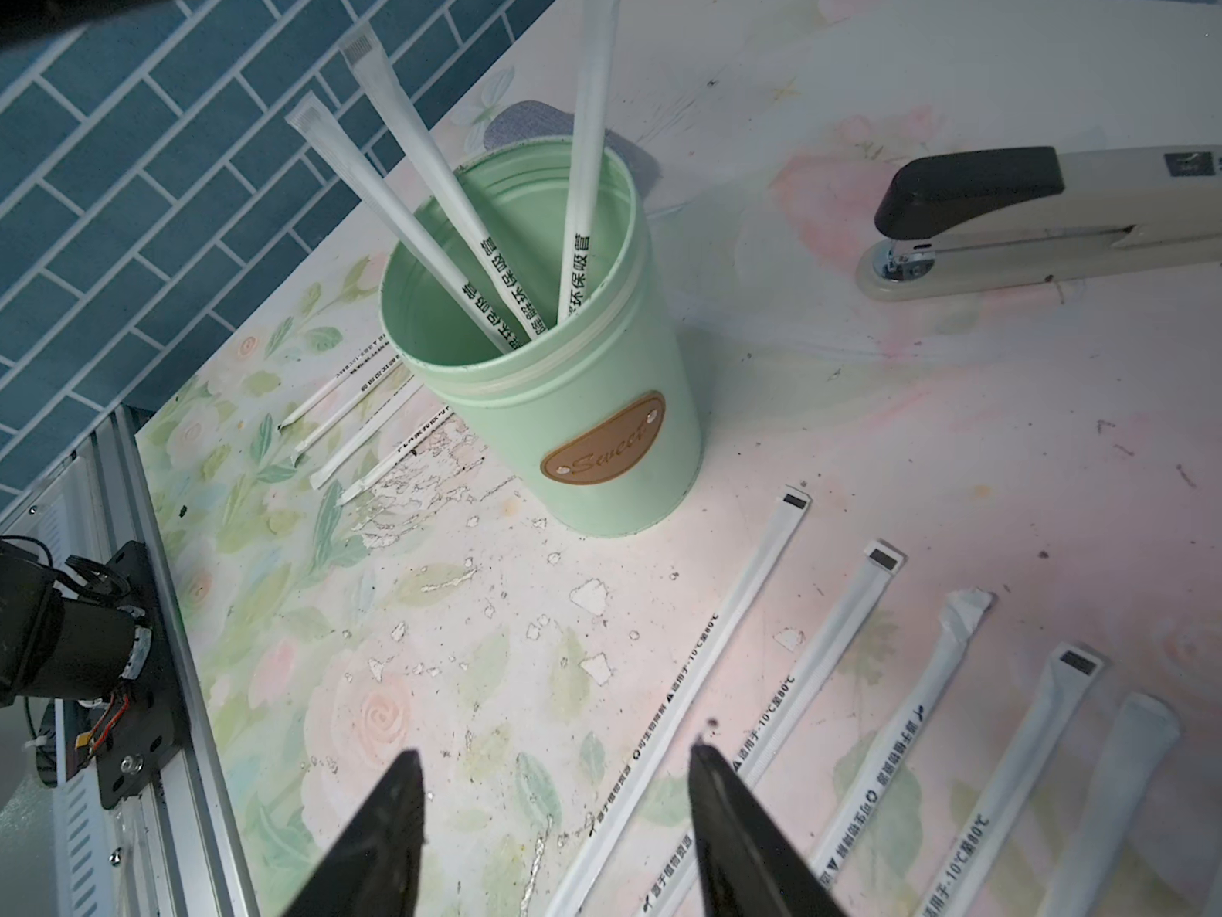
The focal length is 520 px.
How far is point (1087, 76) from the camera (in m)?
0.301
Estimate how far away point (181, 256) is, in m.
0.545
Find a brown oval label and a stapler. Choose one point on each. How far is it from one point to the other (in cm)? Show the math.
Brown oval label: pixel (614, 445), depth ≈ 23.1 cm
Stapler: pixel (1010, 216), depth ≈ 24.0 cm
Gap across the image ≈ 20.9 cm
Depth gap = 24.0 - 23.1 = 0.9 cm
Distance = √(gap across the image² + depth gap²) = √(20.9² + 0.9²) = 20.9 cm
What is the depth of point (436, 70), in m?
0.596
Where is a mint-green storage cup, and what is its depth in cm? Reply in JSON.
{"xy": [578, 406], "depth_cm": 20.4}
